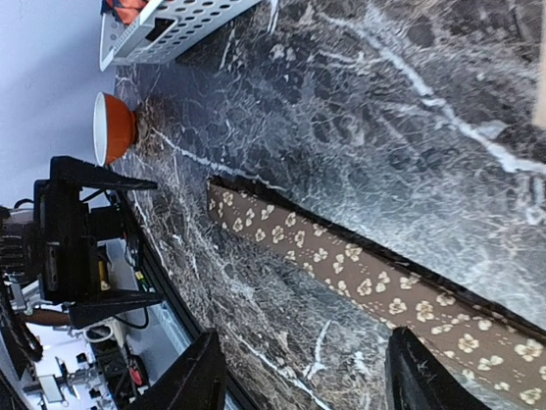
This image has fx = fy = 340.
For alignment with the fabric at (511,356), the direction of travel is right.
Only counting the approach direction, the fabric at (511,356) is forward of the fingertip plane by 0.011 metres.
In the eye-in-hand camera, the up/down gap between the gripper's aim and the fabric at (511,356) is 0.042 metres down.
